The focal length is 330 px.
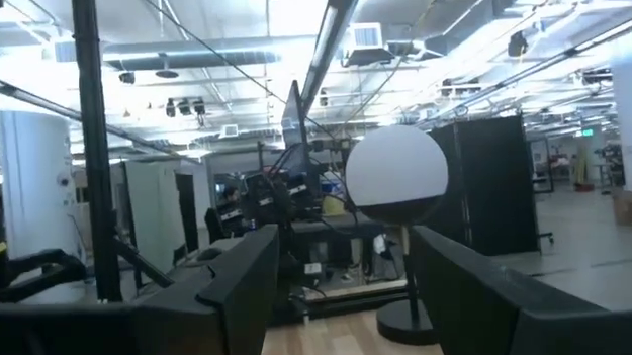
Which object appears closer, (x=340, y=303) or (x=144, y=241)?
(x=340, y=303)

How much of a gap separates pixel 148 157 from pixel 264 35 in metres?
2.358

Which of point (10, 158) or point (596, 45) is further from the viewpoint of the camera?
point (596, 45)

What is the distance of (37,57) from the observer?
3122mm

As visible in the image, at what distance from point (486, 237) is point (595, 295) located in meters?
1.289

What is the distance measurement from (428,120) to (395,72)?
2.808 ft

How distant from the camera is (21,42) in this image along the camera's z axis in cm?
304.4

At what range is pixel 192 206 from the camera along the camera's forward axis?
4.618m

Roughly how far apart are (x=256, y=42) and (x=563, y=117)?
466.5 cm

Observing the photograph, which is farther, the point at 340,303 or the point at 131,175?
the point at 131,175

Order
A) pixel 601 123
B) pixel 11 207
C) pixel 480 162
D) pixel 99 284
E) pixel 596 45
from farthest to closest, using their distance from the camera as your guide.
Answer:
pixel 601 123 > pixel 596 45 > pixel 480 162 > pixel 11 207 > pixel 99 284

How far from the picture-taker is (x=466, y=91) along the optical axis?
4820 millimetres

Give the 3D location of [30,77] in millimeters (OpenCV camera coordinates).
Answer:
(-2840, -997, 3249)

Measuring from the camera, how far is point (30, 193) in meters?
3.239

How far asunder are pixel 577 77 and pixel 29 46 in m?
6.770

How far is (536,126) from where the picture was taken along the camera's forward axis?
5016 mm

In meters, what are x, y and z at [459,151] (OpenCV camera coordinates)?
(1.705, -0.312, 3.913)

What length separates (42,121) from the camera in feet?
11.151

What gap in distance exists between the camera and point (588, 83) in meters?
4.846

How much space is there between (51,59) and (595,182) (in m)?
7.005

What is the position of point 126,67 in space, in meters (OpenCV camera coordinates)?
(-1.985, -1.157, 3.436)

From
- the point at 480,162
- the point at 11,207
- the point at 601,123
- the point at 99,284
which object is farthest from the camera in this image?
the point at 601,123

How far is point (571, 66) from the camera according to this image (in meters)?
4.728
